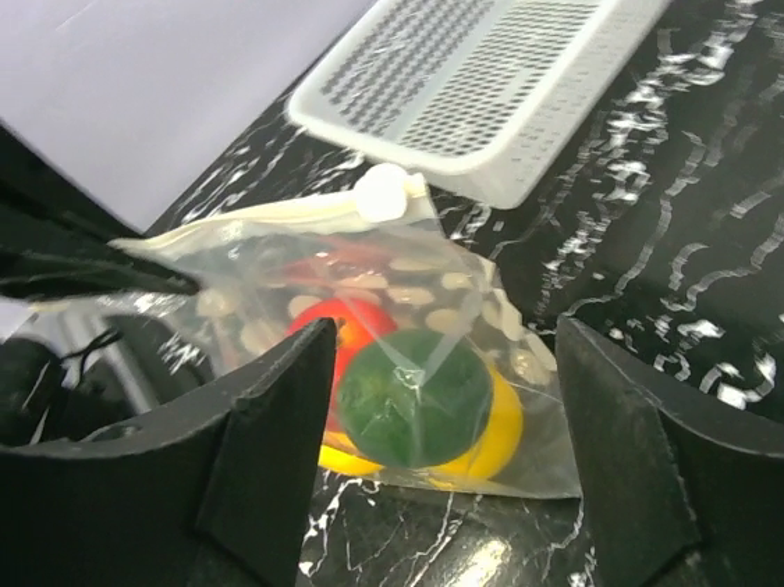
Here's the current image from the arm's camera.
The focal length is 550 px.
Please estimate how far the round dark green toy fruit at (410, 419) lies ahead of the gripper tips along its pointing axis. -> about 1.6 cm
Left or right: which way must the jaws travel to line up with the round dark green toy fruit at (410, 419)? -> left
